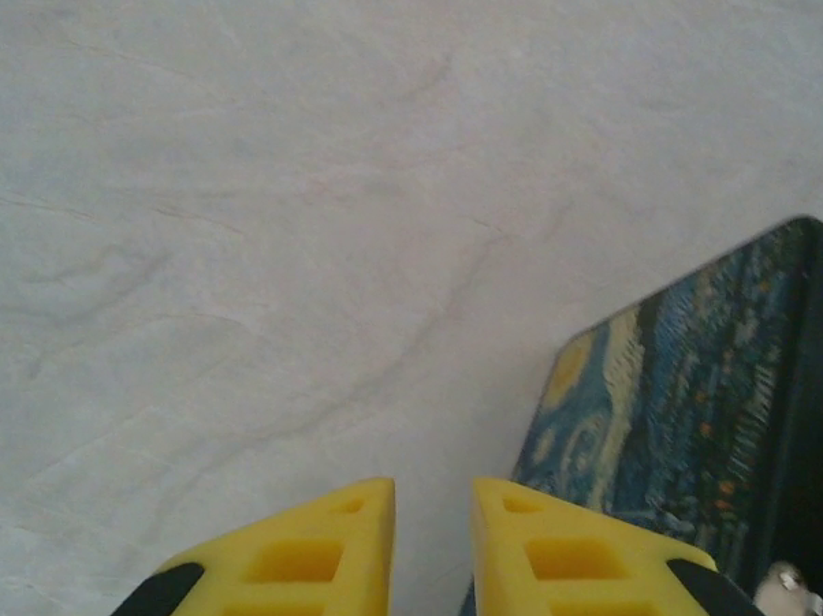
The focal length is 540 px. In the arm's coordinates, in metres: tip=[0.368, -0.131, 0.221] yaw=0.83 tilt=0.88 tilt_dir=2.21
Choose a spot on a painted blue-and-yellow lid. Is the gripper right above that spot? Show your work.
Painted blue-and-yellow lid: at (643, 410)
Going straight down, the gripper lands at: (344, 521)
Error right in the picture ≈ 0.101 m
Error up in the picture ≈ 0.037 m
Picture right, in the arm's axes = (cos(yaw), sin(yaw)) = (cos(0.83), sin(0.83)) = (0.675, 0.738)
Picture up, in the arm's axes = (-sin(yaw), cos(yaw)) = (-0.738, 0.675)
Move = error right × picture right + error up × picture up = 0.101 × (0.675, 0.738) + 0.037 × (-0.738, 0.675) = (0.041, 0.100) m
New position = tip + move = (0.368, -0.131) + (0.041, 0.100) = (0.409, -0.031) m
Distance to move = √(0.041² + 0.100²) = 0.108 m
Lined up (within 0.02 m)? 0.108 ≥ 0.02, so no
